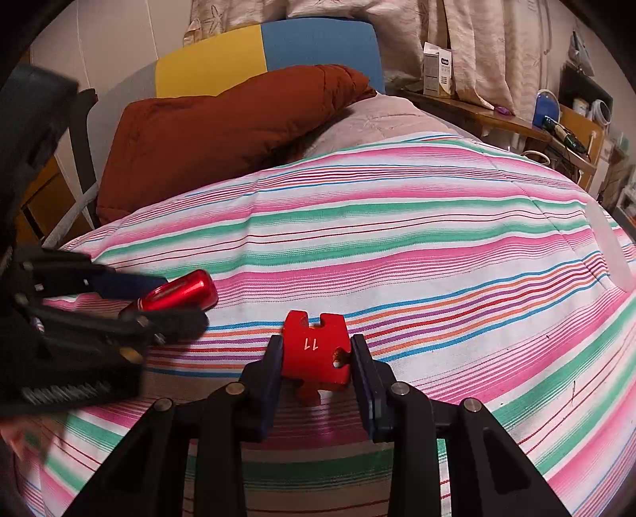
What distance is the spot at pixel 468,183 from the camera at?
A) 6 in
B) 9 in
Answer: B) 9 in
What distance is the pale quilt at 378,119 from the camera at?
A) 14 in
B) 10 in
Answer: A) 14 in
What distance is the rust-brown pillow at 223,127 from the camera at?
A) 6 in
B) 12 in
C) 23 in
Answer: B) 12 in
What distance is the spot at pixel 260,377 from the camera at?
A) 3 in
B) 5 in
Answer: A) 3 in
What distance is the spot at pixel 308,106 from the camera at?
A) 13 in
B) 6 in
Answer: A) 13 in
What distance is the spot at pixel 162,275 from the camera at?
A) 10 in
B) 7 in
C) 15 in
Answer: B) 7 in
